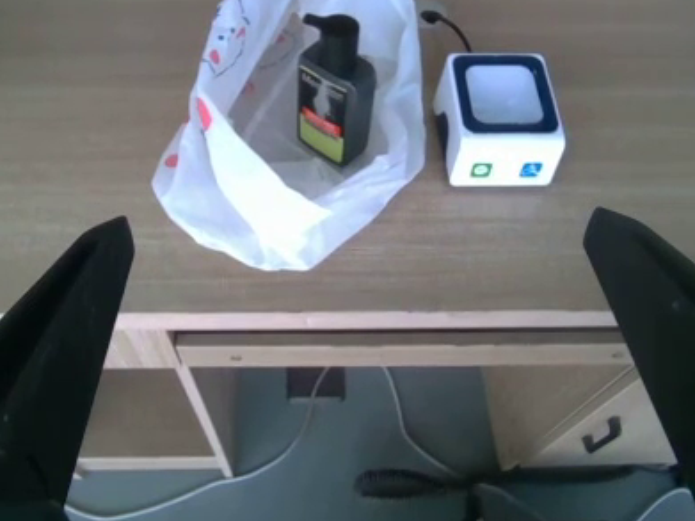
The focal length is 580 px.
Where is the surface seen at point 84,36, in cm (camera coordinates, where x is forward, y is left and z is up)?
(59.5, 27.6, 23.5)

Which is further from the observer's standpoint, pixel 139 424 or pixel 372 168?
pixel 139 424

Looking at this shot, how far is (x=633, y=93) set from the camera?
60.7cm

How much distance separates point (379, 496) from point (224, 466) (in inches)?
10.53

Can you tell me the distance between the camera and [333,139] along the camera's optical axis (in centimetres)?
49.5

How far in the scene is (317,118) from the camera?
48.9cm

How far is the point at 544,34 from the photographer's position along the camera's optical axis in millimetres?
648

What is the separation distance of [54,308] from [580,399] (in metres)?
0.75

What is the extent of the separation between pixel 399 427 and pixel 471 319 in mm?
669

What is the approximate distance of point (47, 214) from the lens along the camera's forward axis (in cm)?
46.6

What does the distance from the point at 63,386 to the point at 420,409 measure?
1.05 m

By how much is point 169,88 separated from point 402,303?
1.033 ft

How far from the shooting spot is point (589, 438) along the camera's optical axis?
0.80 metres

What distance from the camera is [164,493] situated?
97.4 cm

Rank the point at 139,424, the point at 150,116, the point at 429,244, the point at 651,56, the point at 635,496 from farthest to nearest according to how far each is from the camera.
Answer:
the point at 635,496 > the point at 139,424 > the point at 651,56 > the point at 150,116 > the point at 429,244

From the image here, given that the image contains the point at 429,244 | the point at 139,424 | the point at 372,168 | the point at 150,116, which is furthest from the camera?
the point at 139,424

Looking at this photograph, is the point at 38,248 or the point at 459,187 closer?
the point at 38,248

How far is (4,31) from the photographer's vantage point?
1.937ft

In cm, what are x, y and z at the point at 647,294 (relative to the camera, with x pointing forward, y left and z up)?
(11.0, -5.4, -0.6)

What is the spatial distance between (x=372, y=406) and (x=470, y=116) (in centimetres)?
71.9

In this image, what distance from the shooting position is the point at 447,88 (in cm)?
51.4

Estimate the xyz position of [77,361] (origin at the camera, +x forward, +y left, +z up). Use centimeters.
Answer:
(9.8, 4.7, -1.8)

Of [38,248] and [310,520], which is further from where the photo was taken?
[310,520]
